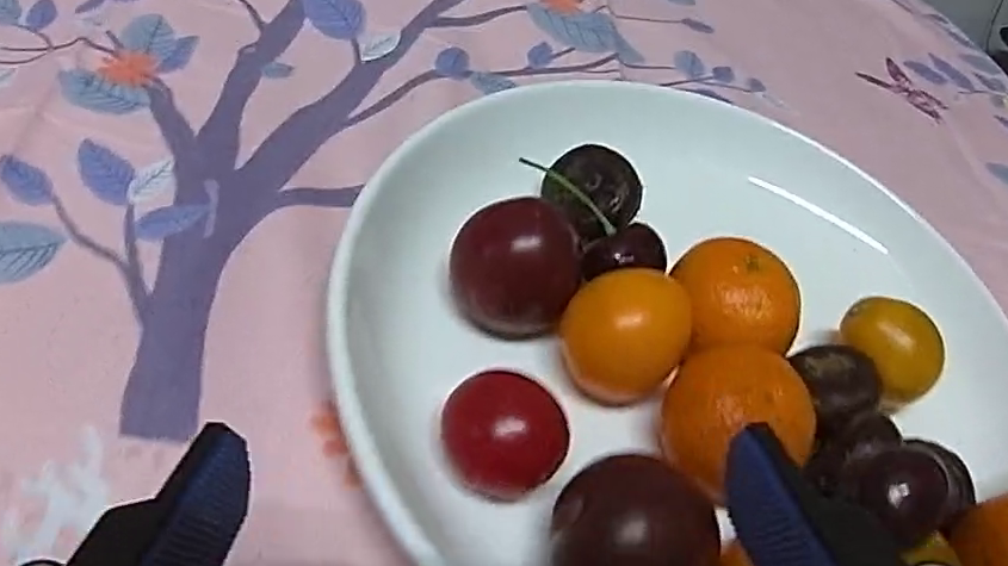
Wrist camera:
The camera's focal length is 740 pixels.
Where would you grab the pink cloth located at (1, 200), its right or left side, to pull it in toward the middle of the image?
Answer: Right.
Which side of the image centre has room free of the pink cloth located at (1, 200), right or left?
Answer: Right.
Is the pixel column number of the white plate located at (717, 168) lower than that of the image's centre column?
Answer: No.
